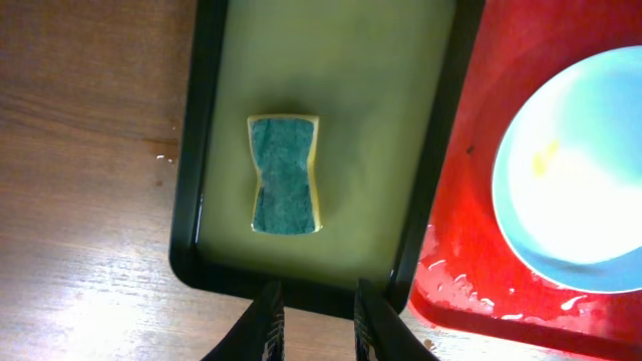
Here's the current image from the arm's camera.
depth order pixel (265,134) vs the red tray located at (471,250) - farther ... The red tray located at (471,250).
